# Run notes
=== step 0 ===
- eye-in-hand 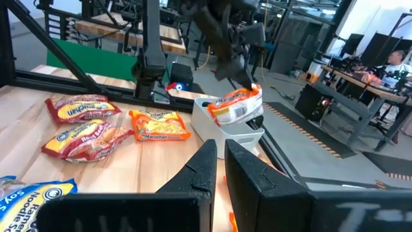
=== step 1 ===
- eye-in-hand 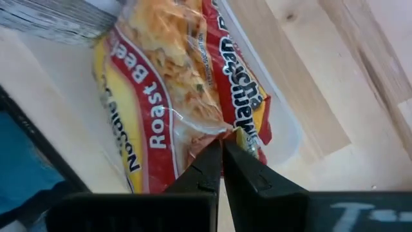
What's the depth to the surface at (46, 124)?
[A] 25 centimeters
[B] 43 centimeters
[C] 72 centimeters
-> A
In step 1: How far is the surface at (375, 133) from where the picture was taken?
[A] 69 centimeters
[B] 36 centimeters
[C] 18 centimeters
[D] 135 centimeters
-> C
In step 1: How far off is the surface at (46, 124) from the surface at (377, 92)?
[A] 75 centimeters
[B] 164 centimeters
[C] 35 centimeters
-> C
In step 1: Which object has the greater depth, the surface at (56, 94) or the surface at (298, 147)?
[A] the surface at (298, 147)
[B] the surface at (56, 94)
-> B
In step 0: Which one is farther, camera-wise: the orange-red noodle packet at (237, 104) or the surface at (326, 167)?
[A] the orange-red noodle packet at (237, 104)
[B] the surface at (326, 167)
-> B
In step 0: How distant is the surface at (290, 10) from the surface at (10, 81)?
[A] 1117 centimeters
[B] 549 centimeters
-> B
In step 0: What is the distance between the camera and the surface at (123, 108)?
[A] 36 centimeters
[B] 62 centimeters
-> B
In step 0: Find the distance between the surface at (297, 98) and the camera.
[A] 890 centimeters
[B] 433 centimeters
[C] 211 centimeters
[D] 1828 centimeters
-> B
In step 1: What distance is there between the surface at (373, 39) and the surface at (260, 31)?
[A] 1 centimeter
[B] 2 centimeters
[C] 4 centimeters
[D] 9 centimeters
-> D
